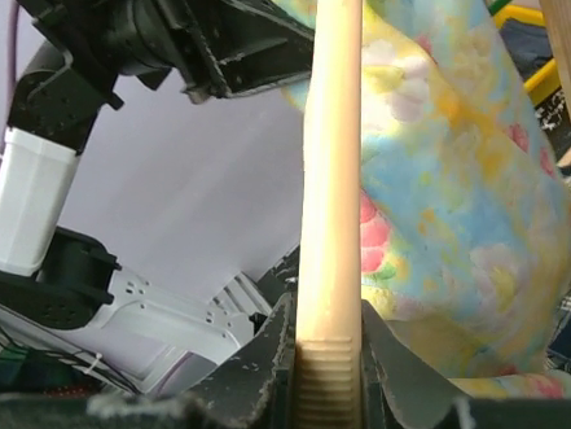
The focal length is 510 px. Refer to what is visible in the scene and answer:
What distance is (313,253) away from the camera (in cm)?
11.3

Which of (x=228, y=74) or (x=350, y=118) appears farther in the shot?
(x=228, y=74)

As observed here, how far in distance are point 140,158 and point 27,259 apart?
1.228 feet

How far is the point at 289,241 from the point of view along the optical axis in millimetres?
1048

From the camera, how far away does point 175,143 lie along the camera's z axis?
2.850 feet

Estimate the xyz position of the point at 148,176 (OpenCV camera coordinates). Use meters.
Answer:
(-0.226, -0.062, 0.873)

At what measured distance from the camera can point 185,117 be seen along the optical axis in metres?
0.86

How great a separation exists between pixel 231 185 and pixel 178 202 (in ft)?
0.33

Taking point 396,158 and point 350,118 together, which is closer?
point 350,118

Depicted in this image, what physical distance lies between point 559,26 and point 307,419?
577 millimetres

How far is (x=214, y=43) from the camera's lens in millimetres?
308

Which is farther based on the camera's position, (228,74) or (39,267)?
(39,267)

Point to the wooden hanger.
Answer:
(333, 182)

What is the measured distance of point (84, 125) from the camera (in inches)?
16.60

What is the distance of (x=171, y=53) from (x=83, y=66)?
88mm

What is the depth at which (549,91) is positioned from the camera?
2.694 feet

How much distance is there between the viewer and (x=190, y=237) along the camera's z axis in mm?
950

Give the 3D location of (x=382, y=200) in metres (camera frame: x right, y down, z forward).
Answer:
(0.039, -0.006, 0.201)
